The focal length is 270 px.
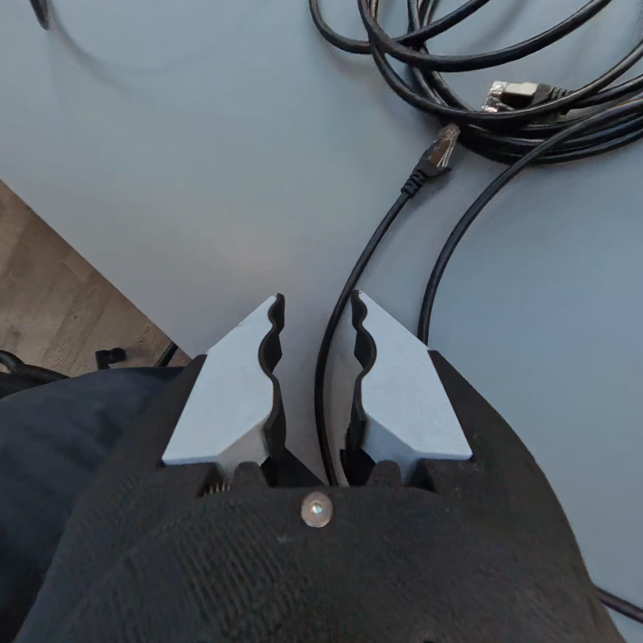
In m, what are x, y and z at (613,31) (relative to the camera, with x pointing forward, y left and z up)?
(0.139, -0.151, 0.150)

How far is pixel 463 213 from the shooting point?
0.516 feet

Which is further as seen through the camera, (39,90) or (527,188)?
(39,90)

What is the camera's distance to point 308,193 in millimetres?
182

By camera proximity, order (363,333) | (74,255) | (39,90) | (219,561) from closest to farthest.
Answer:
(219,561) < (363,333) < (39,90) < (74,255)

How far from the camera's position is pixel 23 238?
4.377 feet

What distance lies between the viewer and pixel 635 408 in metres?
0.14

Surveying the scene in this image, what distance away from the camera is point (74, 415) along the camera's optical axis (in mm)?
210

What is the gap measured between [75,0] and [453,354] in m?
0.42

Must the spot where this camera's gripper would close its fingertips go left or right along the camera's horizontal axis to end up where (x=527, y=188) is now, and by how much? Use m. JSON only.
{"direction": "right", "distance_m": 0.116}

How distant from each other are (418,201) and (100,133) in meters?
0.27

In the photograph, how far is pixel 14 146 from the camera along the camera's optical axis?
0.25 m

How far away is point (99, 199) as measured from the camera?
22.7 centimetres

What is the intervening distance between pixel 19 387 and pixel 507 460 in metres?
0.98

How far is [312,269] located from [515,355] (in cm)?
13.0

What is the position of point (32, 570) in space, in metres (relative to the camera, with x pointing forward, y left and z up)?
(0.148, 0.158, -0.136)

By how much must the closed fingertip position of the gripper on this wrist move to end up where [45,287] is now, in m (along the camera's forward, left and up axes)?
(1.145, 1.329, 0.150)

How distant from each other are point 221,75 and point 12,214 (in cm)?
190.3

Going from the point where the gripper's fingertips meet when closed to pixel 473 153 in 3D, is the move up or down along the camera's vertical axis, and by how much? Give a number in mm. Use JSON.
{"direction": "up", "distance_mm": 84}

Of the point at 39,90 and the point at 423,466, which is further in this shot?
the point at 39,90

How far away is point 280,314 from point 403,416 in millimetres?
79

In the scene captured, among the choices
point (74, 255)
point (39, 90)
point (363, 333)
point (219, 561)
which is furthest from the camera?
point (74, 255)

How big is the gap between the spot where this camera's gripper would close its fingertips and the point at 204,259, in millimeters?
104

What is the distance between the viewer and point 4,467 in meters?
0.17

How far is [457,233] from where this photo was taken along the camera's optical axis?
0.493 ft

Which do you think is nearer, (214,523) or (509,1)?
(214,523)

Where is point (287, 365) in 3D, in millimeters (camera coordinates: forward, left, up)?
(185, 23, -30)
